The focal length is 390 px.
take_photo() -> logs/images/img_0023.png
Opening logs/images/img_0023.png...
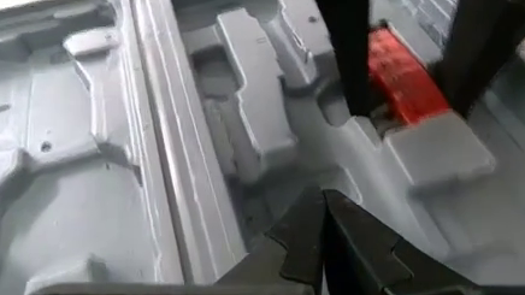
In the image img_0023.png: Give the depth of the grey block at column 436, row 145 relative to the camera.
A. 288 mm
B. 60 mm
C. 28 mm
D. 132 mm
D
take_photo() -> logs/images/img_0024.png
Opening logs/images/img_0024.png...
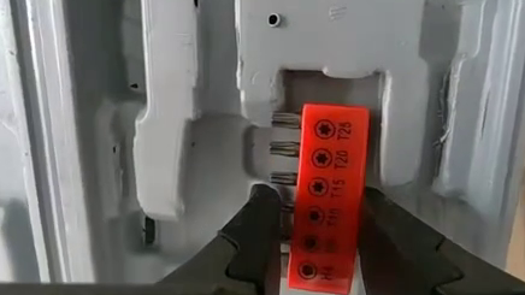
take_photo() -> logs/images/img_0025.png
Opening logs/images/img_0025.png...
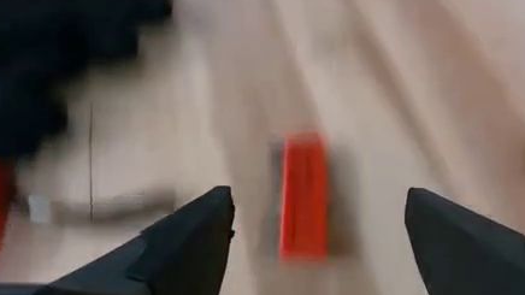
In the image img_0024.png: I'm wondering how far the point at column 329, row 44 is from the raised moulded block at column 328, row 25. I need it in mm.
4 mm
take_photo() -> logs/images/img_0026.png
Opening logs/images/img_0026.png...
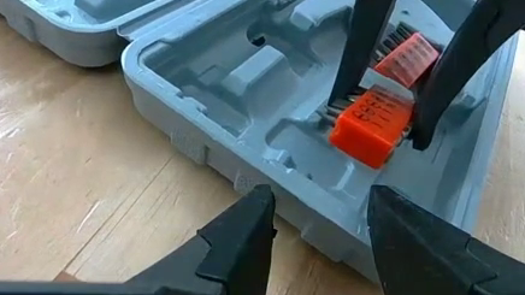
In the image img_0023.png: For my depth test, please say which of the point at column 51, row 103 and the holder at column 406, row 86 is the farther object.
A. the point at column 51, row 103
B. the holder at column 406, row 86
A
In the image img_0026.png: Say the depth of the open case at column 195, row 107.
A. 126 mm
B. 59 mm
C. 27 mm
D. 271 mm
A
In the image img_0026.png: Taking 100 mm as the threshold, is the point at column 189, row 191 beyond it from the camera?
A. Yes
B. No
A
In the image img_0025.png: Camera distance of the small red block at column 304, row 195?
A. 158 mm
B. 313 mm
A
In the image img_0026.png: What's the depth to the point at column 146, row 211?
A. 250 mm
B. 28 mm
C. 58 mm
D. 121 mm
D
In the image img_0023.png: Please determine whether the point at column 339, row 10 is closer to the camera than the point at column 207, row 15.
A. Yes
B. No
A
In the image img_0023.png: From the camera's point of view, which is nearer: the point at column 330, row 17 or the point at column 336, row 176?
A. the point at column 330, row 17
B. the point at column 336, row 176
A
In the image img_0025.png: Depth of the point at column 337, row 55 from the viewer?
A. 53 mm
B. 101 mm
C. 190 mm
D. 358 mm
C
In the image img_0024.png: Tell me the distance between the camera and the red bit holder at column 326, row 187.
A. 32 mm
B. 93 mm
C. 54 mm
B
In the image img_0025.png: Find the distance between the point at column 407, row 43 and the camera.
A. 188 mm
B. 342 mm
A
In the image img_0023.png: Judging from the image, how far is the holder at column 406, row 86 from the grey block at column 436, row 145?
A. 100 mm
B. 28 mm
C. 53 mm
B
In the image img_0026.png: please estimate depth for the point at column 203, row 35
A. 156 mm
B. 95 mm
A
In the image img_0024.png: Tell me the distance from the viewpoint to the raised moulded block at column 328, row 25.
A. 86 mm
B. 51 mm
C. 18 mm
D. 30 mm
A
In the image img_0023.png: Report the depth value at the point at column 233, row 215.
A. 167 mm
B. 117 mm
B
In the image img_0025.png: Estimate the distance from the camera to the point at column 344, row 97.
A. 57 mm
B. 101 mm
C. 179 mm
C
